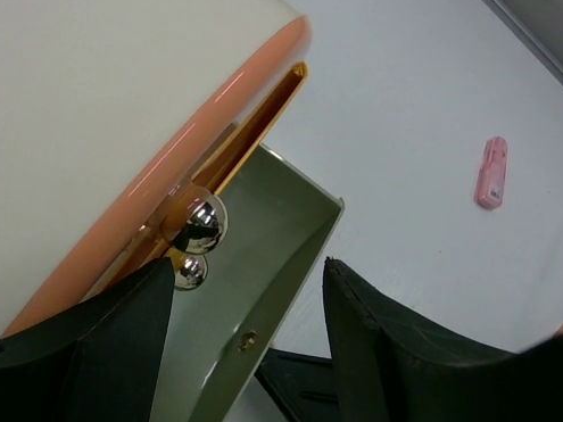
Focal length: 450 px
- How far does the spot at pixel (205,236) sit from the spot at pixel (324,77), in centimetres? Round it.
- approx. 35 centimetres
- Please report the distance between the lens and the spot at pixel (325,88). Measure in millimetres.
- approx. 444 millimetres
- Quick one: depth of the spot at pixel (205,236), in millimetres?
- approx. 129 millimetres
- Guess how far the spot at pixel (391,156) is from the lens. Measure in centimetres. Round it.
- approx. 45 centimetres
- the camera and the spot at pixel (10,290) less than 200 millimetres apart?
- yes
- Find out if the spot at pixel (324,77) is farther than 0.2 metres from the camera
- yes
